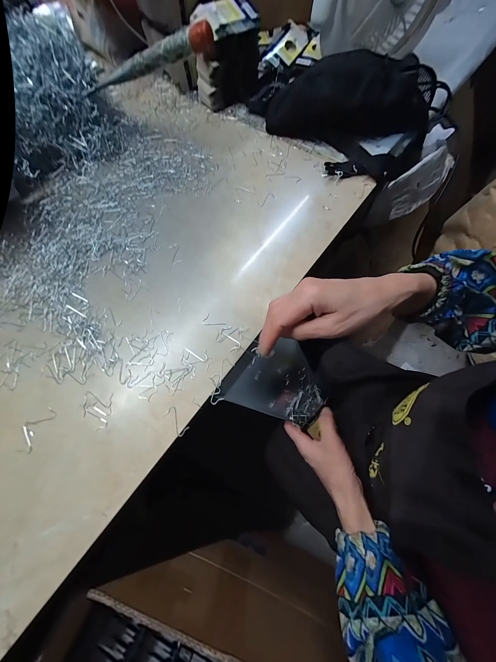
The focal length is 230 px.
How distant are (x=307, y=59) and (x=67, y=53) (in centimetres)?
43.4

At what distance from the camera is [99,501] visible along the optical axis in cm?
25.1

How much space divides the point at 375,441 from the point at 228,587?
0.304m

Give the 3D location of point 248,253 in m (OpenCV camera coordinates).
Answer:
(0.000, -0.120, 0.361)

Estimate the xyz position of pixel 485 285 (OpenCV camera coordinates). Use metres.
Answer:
(0.263, -0.051, 0.258)

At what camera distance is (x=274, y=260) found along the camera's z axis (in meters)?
0.351

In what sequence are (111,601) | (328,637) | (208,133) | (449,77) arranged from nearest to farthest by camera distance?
(111,601) < (328,637) < (208,133) < (449,77)

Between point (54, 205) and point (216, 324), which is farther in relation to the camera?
point (54, 205)

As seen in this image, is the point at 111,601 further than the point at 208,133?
No

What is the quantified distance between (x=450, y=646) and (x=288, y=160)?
628mm

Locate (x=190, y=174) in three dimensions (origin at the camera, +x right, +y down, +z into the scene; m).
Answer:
(-0.103, -0.278, 0.414)

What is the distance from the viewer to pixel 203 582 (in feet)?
1.087

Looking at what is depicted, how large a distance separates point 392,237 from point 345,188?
12.31 inches

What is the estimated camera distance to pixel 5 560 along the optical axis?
0.236 m

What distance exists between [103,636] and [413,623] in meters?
0.430

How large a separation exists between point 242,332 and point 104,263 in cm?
23.8

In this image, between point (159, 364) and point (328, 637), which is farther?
point (328, 637)

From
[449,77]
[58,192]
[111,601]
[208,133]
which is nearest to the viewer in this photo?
[111,601]

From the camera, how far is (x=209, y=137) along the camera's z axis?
44.5cm

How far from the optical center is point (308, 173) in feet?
1.357

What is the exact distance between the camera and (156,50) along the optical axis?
338 mm

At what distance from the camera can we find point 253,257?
1.172 feet

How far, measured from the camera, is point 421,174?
1.430 ft
